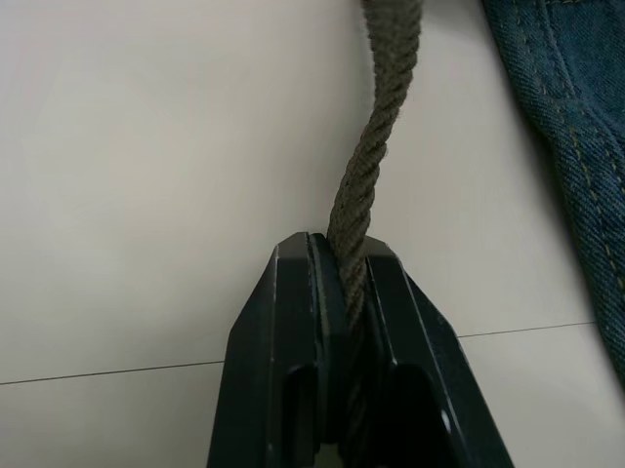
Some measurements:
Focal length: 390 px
[request] Compared with the spot at pixel column 548, row 267, is the spot at pixel column 243, row 321 farther from the camera?
[reply] no
[request] Estimate how far from the lens the spot at pixel column 328, row 269 is. In centimeters, please. Round it.
[reply] 7 centimetres
[request] Give an estimate of the distance between the spot at pixel column 541, row 320 and the spot at pixel column 545, row 177. In centimeters, please. Round it.
[reply] 4 centimetres
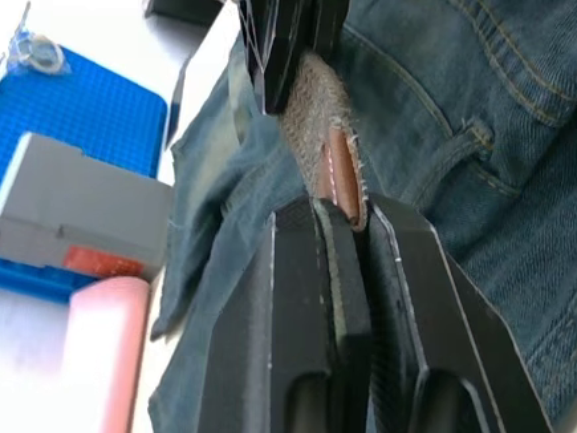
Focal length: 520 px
[request] Compared with the spot at pixel column 1, row 60, is the spot at pixel column 460, row 17 farther from the camera?
[reply] no
[request] Estimate how far from the lens the spot at pixel column 500, row 181 is. In centimeters, please. Round it.
[reply] 17 centimetres
[request] Give an estimate of the distance between the spot at pixel column 460, row 17 and the spot at pixel column 72, row 57. In centimeters, please. Round it.
[reply] 68 centimetres
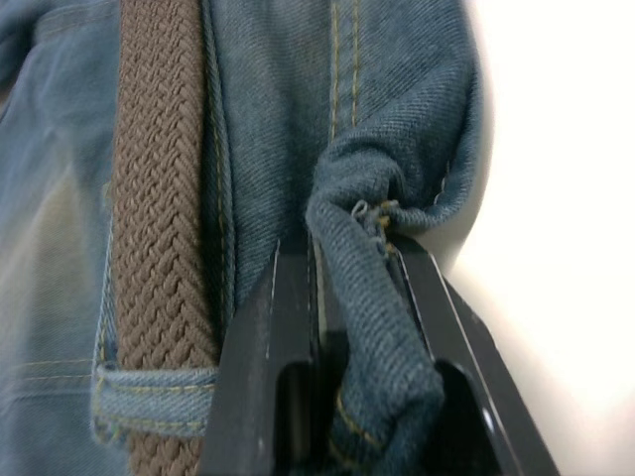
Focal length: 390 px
[request] Compared with the spot at pixel column 504, row 376, is the spot at pixel column 100, row 350 farther from the camera?
[reply] yes
[request] Estimate how far from the lens the spot at pixel column 254, row 128 is. In centimeters, please. Round it.
[reply] 9 centimetres
[request] Give an estimate of the distance between the spot at pixel column 100, row 350 and the spot at pixel column 227, row 223. In centimeters, please. Round it.
[reply] 4 centimetres
